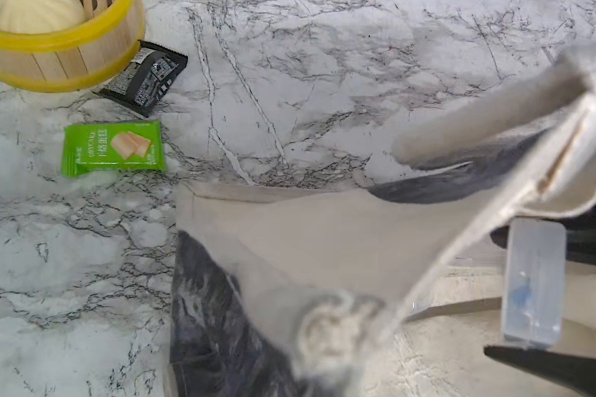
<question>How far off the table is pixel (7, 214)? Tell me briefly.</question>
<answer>It's 0.0 centimeters up.</answer>
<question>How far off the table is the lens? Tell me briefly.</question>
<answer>It's 35.7 centimeters up.</answer>
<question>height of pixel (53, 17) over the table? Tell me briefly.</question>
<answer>Its height is 6.2 centimeters.</answer>
